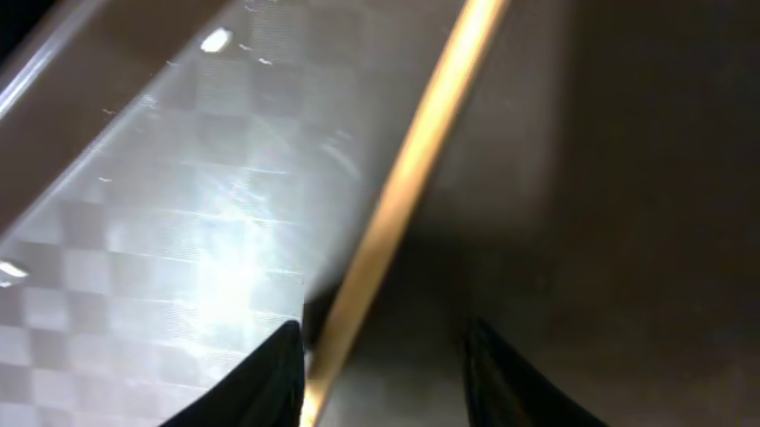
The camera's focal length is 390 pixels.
Say how far the tool tip is from the chopstick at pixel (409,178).
A) 0.07 meters
B) 0.04 meters
C) 0.10 meters
D) 0.15 meters
B) 0.04 meters
